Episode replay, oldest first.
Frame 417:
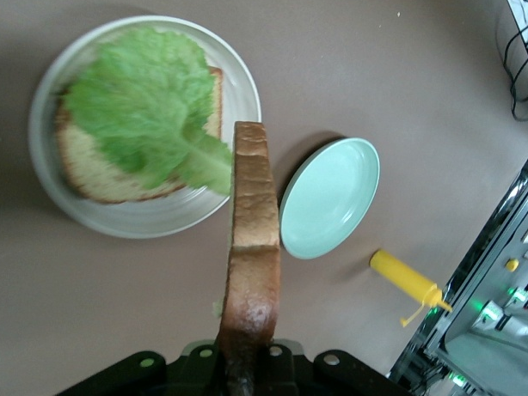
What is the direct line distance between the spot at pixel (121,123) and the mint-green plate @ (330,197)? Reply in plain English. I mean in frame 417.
Roughly 34.4cm in a straight line.

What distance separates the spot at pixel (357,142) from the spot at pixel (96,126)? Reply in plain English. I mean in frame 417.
The distance is about 33.6cm.

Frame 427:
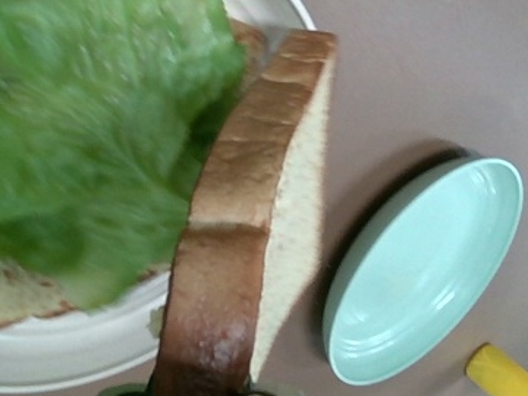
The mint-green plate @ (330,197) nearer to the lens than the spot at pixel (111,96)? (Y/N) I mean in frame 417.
N

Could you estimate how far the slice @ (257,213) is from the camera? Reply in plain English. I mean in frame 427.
I'd say 12.4cm.

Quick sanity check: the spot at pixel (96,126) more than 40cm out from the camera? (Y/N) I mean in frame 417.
N

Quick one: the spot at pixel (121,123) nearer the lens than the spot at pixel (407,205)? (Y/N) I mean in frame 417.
Y

